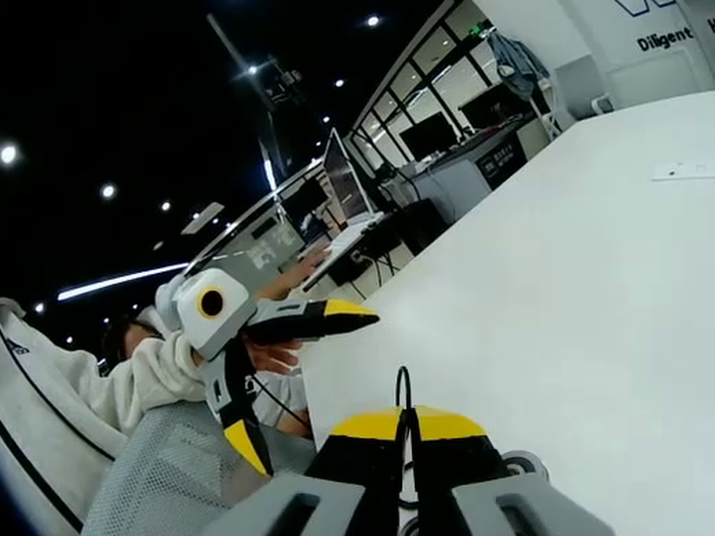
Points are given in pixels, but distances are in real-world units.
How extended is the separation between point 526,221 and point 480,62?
3306 mm

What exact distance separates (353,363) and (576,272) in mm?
330

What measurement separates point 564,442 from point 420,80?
4.322m

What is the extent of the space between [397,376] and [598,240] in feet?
0.945

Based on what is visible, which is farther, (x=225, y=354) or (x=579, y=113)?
(x=579, y=113)

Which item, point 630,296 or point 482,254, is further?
point 482,254

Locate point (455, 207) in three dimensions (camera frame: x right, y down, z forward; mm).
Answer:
(801, -508, 2293)

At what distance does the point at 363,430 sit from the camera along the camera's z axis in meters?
0.082

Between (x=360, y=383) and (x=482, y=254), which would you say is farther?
(x=482, y=254)

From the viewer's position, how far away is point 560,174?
0.492 metres

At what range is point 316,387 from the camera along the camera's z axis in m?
0.434

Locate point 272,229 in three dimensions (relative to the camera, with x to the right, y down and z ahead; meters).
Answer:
(-1.547, -0.686, 5.092)

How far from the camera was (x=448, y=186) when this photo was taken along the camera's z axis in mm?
2220

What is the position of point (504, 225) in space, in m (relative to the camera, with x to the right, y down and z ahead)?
(0.263, -0.078, 0.475)

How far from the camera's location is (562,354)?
0.189 m

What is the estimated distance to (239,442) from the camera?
17.1 cm

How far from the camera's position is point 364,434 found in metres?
0.080

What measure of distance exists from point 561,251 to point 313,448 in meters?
0.398

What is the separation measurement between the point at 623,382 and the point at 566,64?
2.469m

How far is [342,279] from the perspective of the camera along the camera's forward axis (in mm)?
3630

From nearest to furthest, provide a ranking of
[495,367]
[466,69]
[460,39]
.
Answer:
[495,367] < [460,39] < [466,69]

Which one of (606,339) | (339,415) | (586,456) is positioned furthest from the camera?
(339,415)

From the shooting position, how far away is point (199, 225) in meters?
4.497
